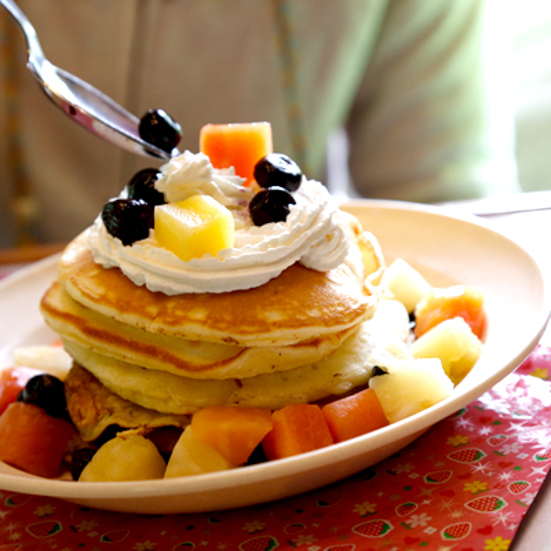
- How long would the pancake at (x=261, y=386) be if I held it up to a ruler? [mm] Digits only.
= 94
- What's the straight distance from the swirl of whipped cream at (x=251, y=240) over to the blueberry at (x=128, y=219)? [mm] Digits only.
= 41
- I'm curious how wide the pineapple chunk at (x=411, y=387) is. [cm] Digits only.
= 2.1
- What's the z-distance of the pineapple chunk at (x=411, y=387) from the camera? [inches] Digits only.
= 11.4
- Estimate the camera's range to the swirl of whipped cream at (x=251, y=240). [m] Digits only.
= 0.311
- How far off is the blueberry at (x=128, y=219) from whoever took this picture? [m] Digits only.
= 0.315
